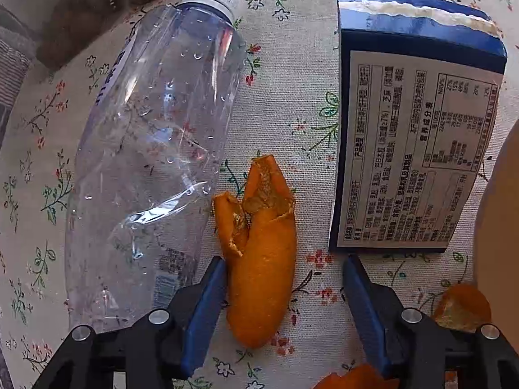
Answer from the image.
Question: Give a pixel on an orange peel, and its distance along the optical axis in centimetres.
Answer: <261, 253>, 10.5 cm

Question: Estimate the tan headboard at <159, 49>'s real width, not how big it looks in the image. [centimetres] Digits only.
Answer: Not in view

